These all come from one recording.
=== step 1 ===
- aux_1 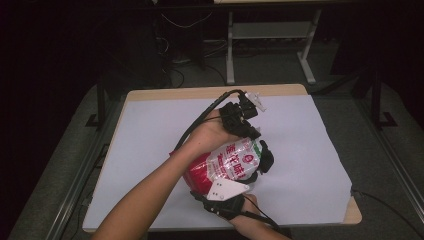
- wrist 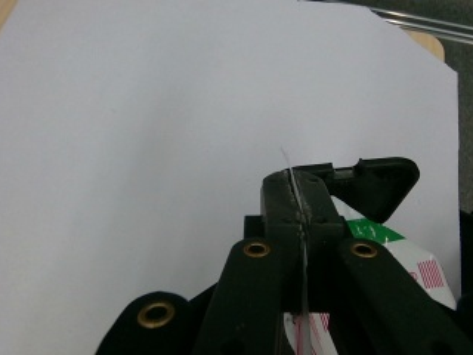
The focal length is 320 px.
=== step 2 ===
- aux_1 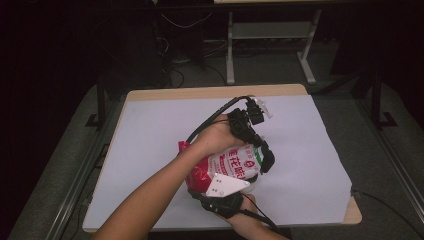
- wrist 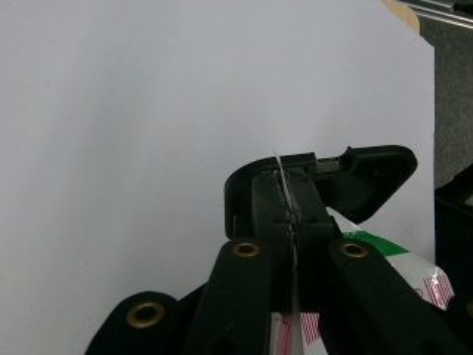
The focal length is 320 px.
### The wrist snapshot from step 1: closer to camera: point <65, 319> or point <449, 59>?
point <65, 319>

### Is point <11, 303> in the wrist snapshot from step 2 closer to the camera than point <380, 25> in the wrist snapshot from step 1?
yep

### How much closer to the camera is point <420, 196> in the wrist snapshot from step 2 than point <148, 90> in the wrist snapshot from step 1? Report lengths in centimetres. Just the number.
7.0

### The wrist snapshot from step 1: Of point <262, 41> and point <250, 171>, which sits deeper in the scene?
point <262, 41>

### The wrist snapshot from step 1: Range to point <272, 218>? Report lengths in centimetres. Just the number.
8.5

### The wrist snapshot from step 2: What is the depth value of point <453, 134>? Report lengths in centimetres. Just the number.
101.9

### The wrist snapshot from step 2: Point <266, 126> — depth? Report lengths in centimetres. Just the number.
28.1

